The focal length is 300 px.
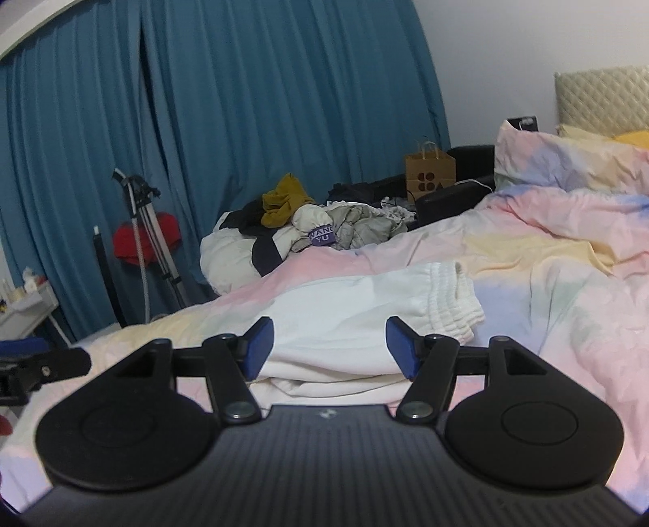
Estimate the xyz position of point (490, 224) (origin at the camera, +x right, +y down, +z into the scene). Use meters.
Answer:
(0.428, -0.081, 0.735)

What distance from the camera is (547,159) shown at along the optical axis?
756 mm

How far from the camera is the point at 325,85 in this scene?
1.55 metres

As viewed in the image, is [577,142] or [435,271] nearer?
[435,271]

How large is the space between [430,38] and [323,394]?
2.09m

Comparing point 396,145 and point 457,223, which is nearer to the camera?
point 457,223

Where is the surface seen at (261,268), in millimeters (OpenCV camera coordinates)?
(-273, 56, 1158)

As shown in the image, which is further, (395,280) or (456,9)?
(456,9)

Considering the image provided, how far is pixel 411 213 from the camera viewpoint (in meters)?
1.53

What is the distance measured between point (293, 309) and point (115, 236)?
1.39 m

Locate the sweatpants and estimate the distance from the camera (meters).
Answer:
[365, 308], 0.445 meters

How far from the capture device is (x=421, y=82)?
1.68 meters

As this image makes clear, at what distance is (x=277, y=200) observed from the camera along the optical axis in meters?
1.34

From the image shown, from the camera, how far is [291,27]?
1387 millimetres

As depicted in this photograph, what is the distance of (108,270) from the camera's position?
1121 mm

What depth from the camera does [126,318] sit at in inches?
56.86

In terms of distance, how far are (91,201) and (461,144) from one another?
2321 millimetres

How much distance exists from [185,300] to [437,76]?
80.57 inches
